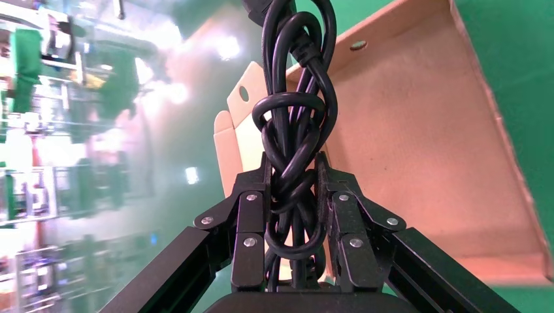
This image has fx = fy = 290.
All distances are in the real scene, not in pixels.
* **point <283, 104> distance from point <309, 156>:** 1.1 in
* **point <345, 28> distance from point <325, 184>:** 10.6 in
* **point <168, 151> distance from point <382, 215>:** 67.5 in
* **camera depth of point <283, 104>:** 5.3 in
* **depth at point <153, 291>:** 3.1 in
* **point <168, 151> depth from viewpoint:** 66.2 in
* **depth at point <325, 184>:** 5.3 in
